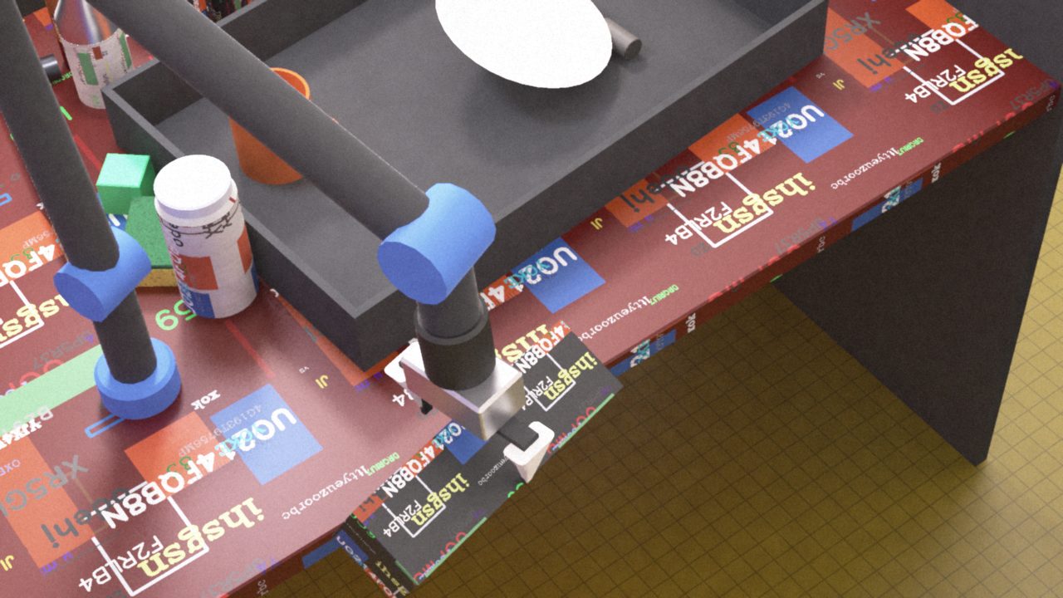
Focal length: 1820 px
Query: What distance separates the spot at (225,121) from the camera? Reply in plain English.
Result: 1.8 metres from the camera.
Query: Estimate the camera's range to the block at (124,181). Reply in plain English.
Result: Roughly 1.7 metres.
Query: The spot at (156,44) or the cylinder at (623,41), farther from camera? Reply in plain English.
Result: the cylinder at (623,41)
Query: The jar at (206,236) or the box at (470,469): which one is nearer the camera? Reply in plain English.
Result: Going with the box.
